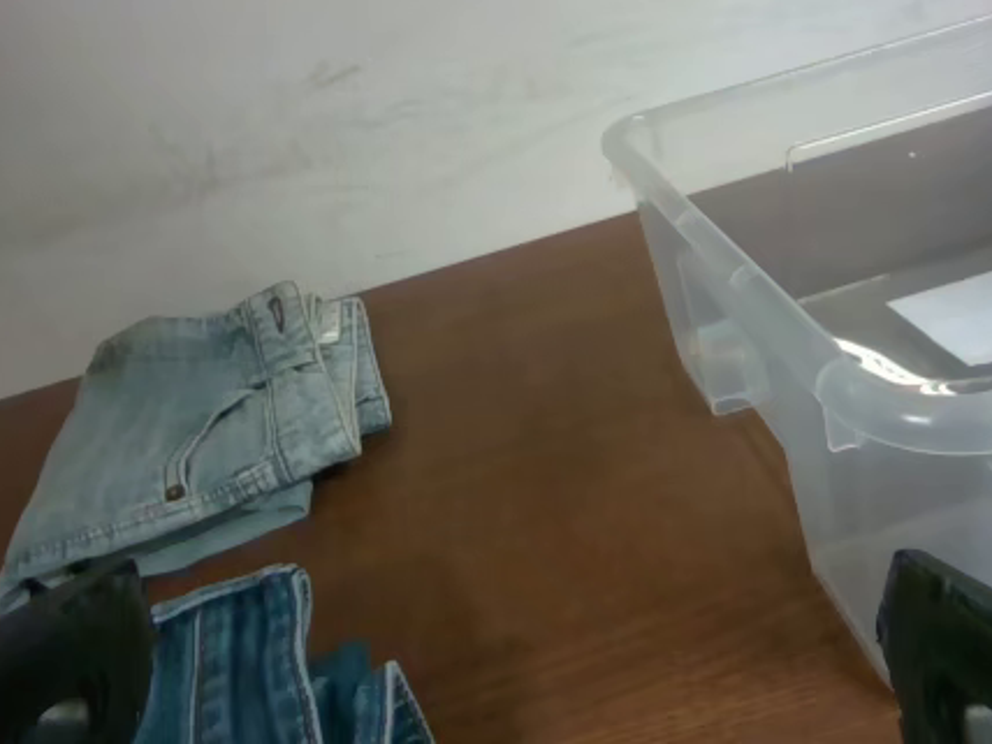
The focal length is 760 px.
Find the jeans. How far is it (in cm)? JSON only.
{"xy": [232, 399], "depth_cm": 47.1}
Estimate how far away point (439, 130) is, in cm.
58.6
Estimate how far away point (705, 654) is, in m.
0.273
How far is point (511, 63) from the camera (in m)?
0.571
